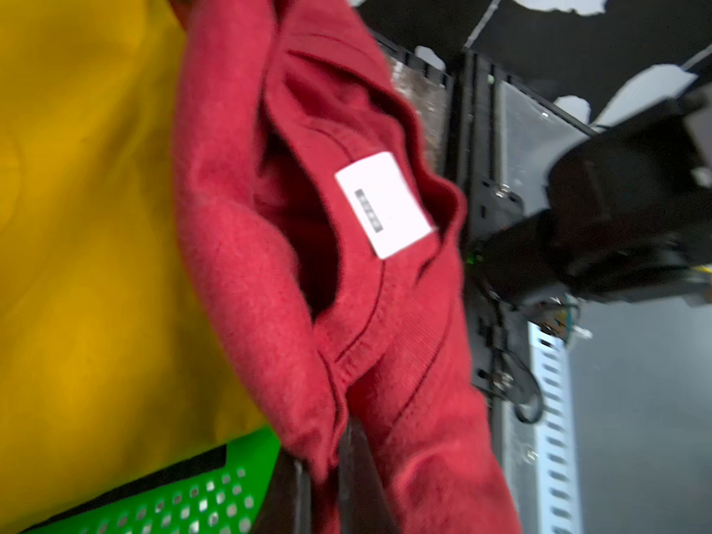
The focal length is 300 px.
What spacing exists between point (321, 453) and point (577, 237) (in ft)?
0.567

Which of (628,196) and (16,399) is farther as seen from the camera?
(628,196)

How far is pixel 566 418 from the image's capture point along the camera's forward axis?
27.8 centimetres

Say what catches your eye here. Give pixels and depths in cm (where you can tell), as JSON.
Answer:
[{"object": "red t-shirt", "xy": [257, 278]}, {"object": "mustard yellow folded t-shirt", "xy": [44, 231], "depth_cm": 10.4}, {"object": "green basket", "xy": [183, 502]}]

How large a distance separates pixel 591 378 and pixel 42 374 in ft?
1.305

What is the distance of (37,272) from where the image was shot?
0.102 meters

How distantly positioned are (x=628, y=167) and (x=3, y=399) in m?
0.278

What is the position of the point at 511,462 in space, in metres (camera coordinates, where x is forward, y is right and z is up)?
(0.240, 0.114, -0.136)

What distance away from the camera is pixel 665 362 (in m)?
0.365

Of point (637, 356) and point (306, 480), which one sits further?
point (637, 356)

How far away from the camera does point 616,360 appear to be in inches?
13.10

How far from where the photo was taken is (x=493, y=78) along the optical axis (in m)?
0.424

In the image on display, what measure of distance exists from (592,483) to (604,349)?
0.402ft

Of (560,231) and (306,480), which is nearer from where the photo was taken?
(306,480)

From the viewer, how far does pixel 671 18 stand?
1.217 ft

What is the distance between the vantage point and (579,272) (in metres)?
0.203

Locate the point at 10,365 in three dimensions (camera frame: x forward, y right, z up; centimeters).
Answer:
(9.5, -12.3, -3.3)

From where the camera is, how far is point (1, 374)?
9.3 cm
